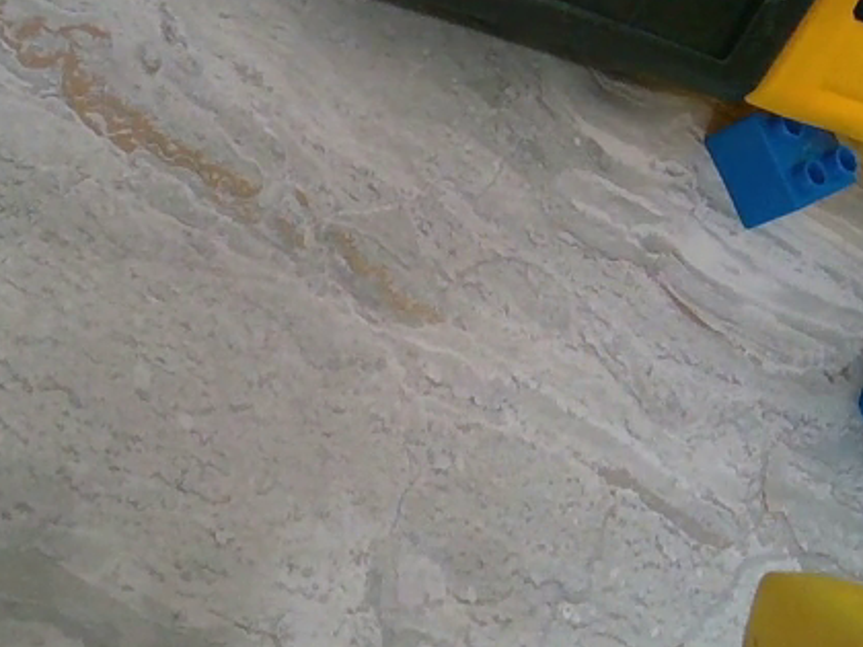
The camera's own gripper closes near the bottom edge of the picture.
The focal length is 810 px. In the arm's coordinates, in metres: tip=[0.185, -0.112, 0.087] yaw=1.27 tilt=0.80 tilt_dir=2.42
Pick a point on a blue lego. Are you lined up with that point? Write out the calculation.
Blue lego: pixel (781, 165)
Spot straight below the gripper: (194, 583)
Offset right in the picture ≈ 0.162 m
Offset up in the picture ≈ 0.114 m
Picture right, in the arm's axes = (cos(yaw), sin(yaw)) = (cos(1.27), sin(1.27)) = (0.296, 0.955)
Picture up, in the arm's axes = (-sin(yaw), cos(yaw)) = (-0.955, 0.296)
Move = offset right * picture right + offset up * picture up = 0.162 * (0.296, 0.955) + 0.114 * (-0.955, 0.296) = (-0.061, 0.188) m
New position = tip + move = (0.185, -0.112) + (-0.061, 0.188) = (0.124, 0.076) m
Distance to move = sqrt((-0.061)^2 + 0.188^2) = 0.198 m
Lined up (within 0.02 m)? 0.198 >= 0.02, so no
